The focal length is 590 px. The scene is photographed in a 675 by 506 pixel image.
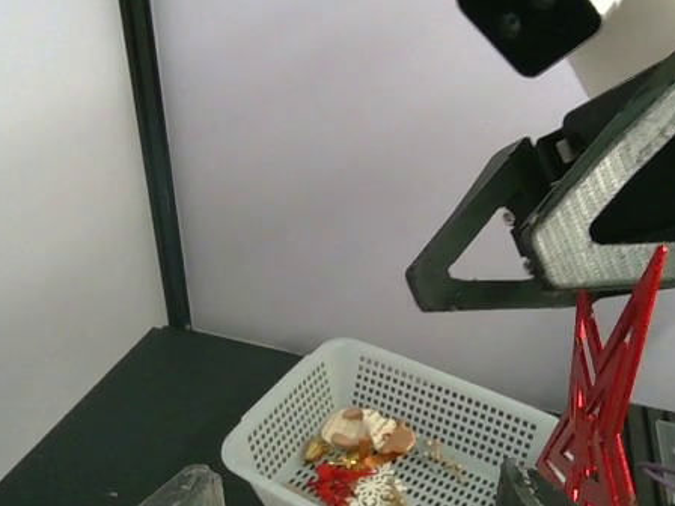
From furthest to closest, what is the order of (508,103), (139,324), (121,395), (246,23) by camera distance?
(139,324) → (121,395) → (246,23) → (508,103)

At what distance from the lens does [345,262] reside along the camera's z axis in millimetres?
904

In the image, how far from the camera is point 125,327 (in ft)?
3.049

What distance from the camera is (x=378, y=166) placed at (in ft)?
2.680

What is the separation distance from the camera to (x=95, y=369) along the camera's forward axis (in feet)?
2.876

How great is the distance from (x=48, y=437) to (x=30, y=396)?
0.224ft

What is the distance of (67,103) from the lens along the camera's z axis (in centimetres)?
74.3

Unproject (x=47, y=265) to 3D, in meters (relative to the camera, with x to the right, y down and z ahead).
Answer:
(-0.363, 0.017, 0.753)

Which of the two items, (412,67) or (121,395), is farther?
(121,395)

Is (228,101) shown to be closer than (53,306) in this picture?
No

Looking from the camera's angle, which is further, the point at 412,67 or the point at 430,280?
the point at 412,67

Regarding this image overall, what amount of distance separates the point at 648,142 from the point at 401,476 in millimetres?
666

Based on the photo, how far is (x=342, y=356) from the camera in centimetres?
81.0

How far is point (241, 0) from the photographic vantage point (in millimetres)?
774

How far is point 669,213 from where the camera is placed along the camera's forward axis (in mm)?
164

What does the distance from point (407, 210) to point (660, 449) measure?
0.483 metres

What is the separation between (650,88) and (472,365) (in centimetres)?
80.4

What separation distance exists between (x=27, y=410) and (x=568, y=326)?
74.0cm

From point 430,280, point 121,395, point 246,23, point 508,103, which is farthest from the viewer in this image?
point 121,395

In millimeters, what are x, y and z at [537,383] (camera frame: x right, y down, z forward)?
(309, 202, 892)

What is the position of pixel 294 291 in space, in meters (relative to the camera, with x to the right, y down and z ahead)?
(-0.069, 0.063, 0.960)

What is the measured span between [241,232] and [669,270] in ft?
2.742

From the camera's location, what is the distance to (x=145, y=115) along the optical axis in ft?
2.836
